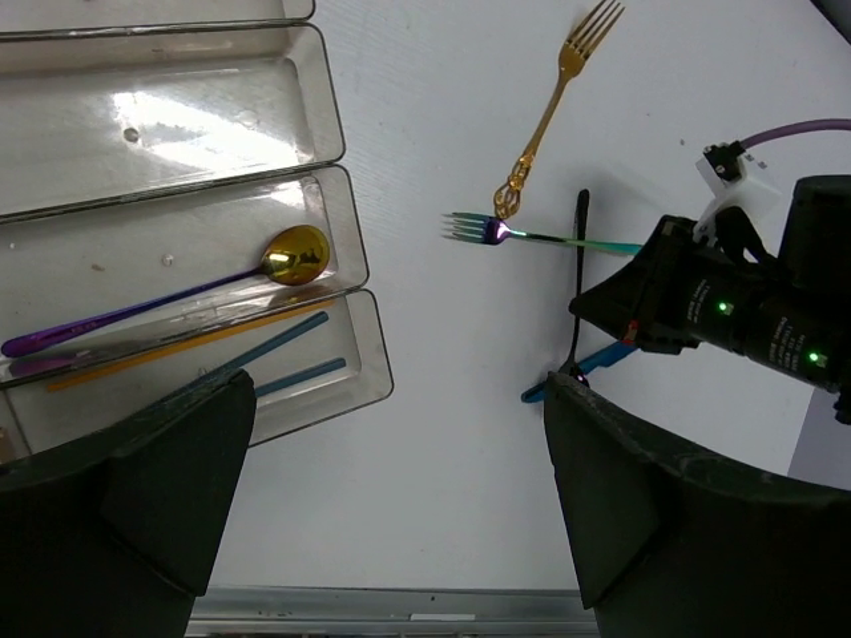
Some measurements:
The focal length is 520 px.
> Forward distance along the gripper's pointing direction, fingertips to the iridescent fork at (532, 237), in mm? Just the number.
268
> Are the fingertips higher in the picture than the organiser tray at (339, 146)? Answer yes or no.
No
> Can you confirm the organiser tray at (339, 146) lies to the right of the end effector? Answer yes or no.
No
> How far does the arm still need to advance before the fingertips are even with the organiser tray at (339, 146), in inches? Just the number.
9.8
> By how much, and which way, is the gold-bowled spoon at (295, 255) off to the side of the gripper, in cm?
left 7.9
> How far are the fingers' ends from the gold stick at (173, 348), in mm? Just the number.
252
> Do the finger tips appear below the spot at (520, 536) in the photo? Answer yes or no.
No
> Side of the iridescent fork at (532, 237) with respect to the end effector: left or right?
right
